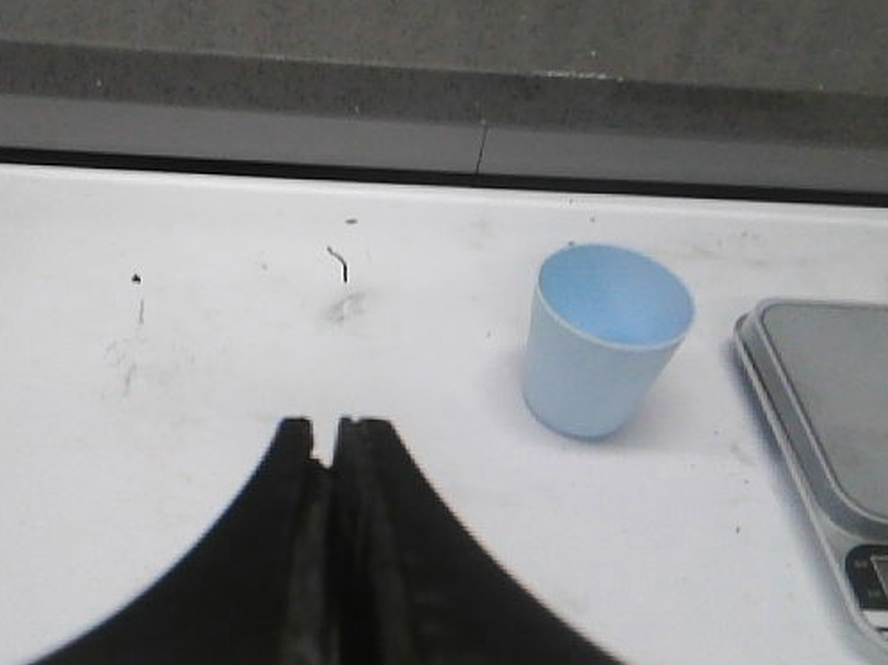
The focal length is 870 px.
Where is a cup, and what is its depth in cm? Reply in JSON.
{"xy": [611, 317], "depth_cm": 46.8}
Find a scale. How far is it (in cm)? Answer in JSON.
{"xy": [828, 365], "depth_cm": 45.8}
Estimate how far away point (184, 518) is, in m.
0.411
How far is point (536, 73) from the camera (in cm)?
55.2
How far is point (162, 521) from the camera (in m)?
0.410
